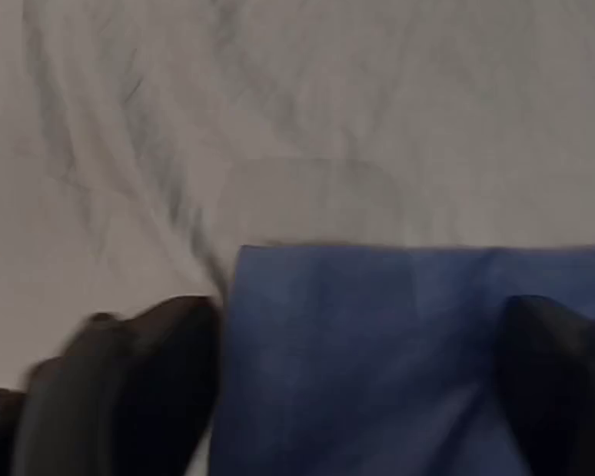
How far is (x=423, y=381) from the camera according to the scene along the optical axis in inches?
4.21

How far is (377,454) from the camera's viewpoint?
0.341 ft

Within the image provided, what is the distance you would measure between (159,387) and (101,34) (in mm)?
144

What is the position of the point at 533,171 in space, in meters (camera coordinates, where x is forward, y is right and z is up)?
(0.116, 0.070, 0.017)

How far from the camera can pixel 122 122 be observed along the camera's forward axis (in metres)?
0.144

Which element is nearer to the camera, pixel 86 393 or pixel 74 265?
pixel 86 393

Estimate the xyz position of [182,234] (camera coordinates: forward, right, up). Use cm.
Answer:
(12.9, -3.4, 0.0)

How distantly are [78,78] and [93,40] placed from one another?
0.065 ft

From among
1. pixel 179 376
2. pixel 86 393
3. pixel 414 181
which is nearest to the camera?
pixel 86 393

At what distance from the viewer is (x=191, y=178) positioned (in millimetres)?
133

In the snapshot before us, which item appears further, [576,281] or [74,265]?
[74,265]

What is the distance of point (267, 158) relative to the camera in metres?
0.131

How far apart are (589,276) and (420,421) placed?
5.9 centimetres

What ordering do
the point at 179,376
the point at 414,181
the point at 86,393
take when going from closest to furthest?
1. the point at 86,393
2. the point at 179,376
3. the point at 414,181

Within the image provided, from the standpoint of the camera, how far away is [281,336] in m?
0.115

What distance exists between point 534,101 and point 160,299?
0.131 m

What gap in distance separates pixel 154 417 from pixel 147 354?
0.014 m

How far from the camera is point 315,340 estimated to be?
114mm

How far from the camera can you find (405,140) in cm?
12.6

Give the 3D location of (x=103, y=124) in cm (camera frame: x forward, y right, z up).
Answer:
(14.5, -7.1, 3.7)

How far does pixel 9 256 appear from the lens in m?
0.136

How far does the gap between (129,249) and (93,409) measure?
0.067 metres
